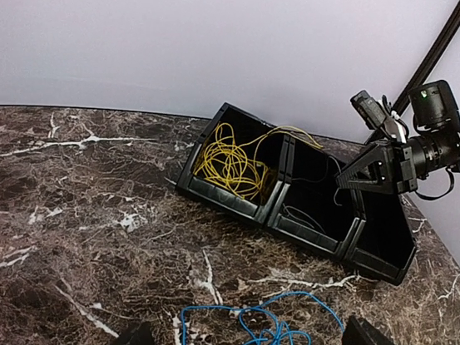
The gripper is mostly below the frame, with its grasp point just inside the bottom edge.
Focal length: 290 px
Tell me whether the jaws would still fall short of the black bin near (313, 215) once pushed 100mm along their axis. yes
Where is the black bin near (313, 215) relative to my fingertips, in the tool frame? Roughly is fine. right: 11cm, down: 14cm, forward: 34cm
